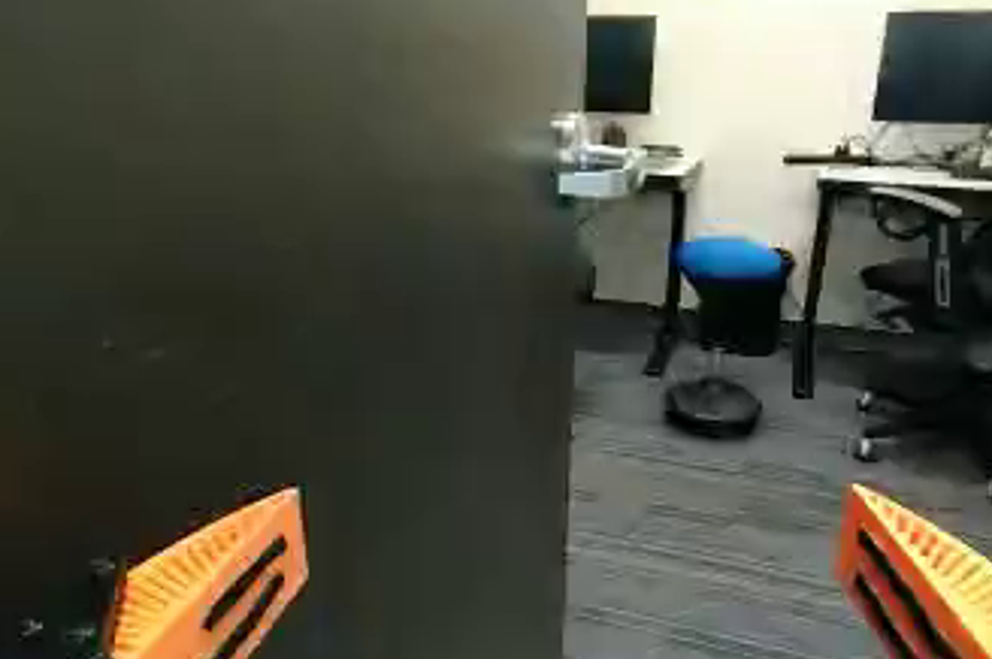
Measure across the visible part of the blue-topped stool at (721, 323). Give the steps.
Actual size ≈ 62.3 cm
Edges: (699, 434), (738, 241)
Apparent size = √((738 − 699)² + (434 − 241)²) = 197 px
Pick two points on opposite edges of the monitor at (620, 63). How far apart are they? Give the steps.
Actual size ≈ 34.7 cm
Edges: (618, 113), (622, 17)
Apparent size = √((622 − 618)² + (113 − 17)²) = 96 px
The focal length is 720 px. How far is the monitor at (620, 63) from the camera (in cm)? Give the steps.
Depth = focal length × actual size ÷ apparent size = 720 × 34.7 ÷ 96 = 260.3 cm
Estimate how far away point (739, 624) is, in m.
1.523
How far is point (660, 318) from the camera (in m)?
3.044
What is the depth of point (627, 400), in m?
2.562
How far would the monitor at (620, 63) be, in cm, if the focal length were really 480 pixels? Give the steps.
Depth = focal length × actual size ÷ apparent size = 480 × 34.7 ÷ 96 = 173.5 cm
